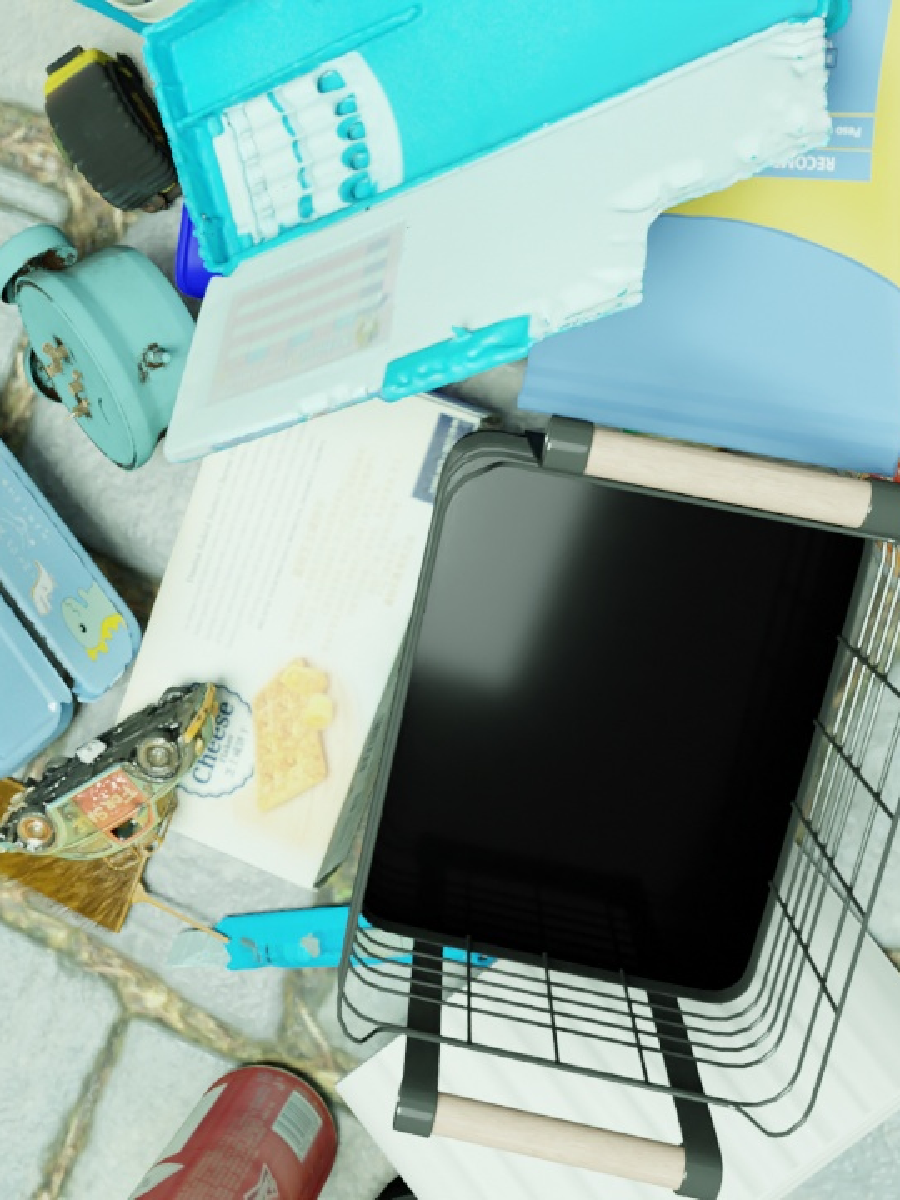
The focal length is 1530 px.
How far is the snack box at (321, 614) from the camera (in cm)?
63.9
